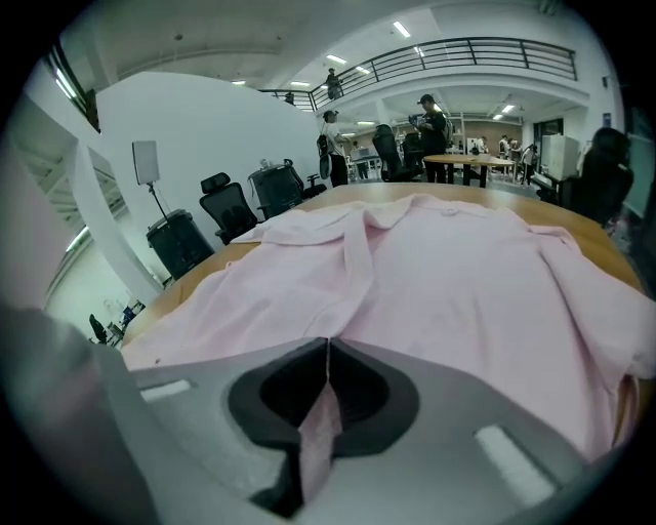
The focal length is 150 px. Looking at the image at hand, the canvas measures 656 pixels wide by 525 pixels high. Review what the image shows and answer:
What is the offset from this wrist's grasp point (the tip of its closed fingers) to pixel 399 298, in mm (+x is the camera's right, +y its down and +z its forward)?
(76, -17, 35)

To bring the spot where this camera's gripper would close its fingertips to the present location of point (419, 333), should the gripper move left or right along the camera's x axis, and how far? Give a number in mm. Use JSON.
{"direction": "right", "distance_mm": 81}

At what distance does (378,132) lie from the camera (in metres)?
1.690

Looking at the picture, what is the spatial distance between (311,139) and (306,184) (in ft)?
3.723

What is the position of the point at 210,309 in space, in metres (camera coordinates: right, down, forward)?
(-0.175, 0.069, 0.190)

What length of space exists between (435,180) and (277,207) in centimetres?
286.6

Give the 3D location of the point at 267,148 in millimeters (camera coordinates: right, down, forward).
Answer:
(-1120, -2066, 2301)

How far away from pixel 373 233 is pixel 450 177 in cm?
211.9

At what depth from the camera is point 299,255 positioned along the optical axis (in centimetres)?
25.4

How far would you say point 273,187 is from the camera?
6.469ft

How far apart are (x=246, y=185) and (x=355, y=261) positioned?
9.076 ft

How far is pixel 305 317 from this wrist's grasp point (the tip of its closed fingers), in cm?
4.5

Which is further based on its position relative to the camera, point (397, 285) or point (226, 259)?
point (226, 259)

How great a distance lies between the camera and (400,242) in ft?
0.704

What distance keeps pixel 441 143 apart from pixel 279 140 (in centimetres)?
285.1

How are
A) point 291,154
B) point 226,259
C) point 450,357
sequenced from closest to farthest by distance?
point 450,357 → point 226,259 → point 291,154

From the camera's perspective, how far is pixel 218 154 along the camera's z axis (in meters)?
1.771

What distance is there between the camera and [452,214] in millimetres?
236

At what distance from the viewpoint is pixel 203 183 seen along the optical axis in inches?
51.45

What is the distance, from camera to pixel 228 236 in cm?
151.1

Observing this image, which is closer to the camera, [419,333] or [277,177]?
[419,333]

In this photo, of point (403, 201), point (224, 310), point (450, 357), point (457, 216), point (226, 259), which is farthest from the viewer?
point (226, 259)

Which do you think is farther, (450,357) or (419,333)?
(419,333)

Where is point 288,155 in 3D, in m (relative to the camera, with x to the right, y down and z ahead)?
(-0.806, -2.131, 2.655)

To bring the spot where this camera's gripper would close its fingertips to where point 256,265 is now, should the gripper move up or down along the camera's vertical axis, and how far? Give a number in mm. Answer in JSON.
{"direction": "up", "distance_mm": 49}

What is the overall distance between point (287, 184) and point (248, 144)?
1.104 metres

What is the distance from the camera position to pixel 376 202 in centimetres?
38.3
